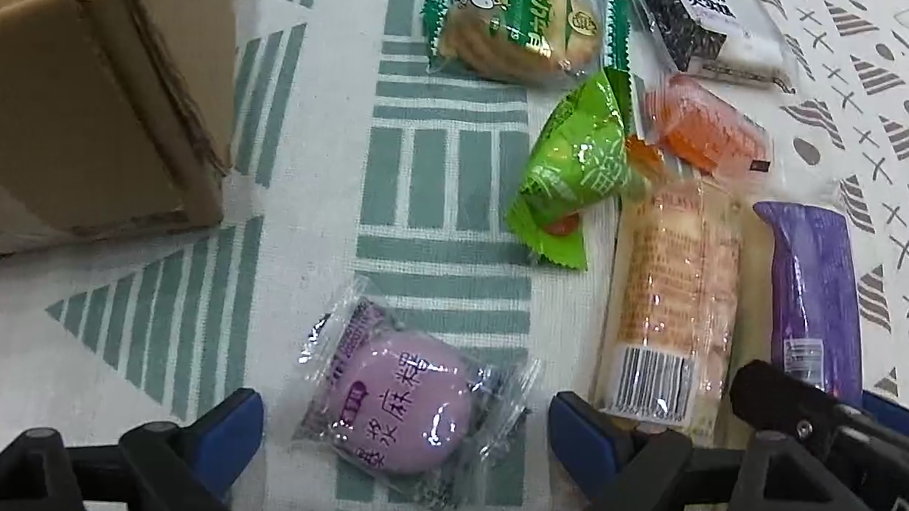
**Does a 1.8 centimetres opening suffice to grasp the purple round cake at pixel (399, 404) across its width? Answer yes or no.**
no

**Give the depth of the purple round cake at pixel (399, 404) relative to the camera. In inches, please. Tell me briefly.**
The purple round cake at pixel (399, 404) has a depth from the camera of 5.1 inches.

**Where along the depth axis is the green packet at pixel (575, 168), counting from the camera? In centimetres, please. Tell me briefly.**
From the viewpoint of this photo, the green packet at pixel (575, 168) is 14.2 centimetres away.

